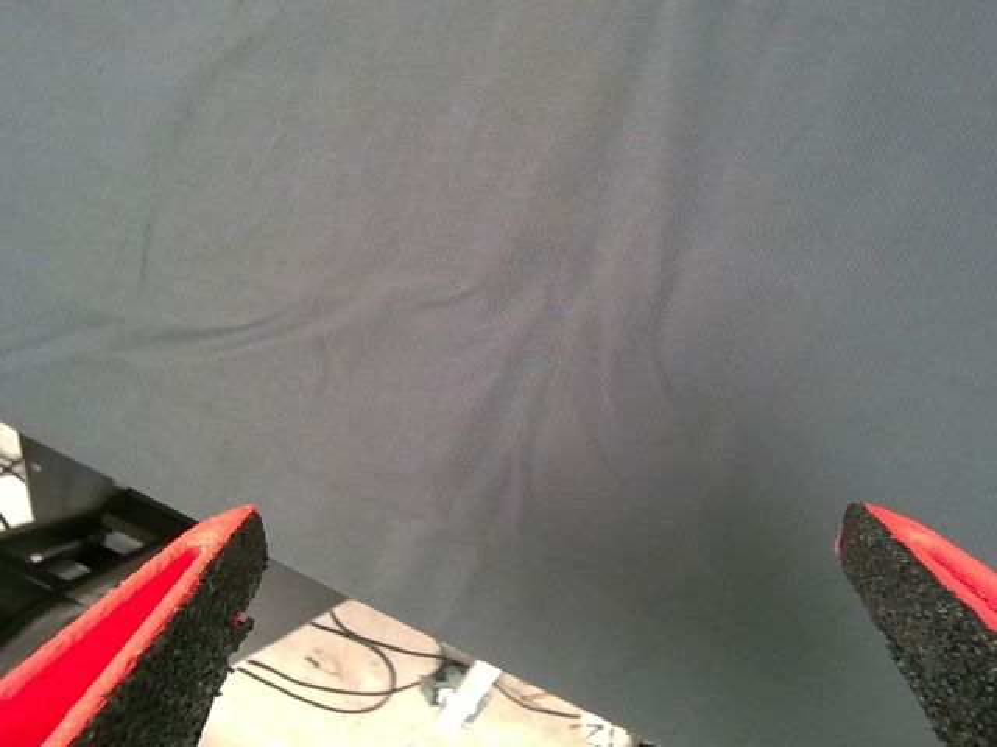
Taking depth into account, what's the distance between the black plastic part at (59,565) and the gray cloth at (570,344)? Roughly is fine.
about 69 cm

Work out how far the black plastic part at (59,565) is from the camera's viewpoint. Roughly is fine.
about 64 cm

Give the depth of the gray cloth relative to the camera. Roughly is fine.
about 22 cm

